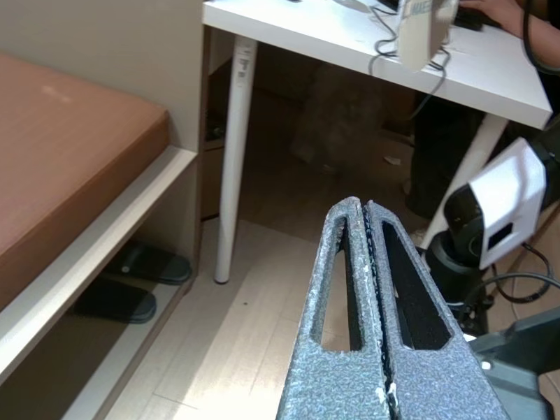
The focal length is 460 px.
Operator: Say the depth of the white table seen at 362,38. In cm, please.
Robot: Around 77.8 centimeters.
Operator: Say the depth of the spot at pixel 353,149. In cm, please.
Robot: Around 168.7 centimeters.
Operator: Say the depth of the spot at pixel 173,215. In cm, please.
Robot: Around 108.2 centimeters.
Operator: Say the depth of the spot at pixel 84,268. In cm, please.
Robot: Around 68.4 centimeters.
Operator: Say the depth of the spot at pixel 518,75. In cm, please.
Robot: Around 75.6 centimeters.
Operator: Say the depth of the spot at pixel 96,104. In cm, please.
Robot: Around 84.9 centimeters.
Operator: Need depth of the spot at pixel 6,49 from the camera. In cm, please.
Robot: Close to 94.4 centimeters.
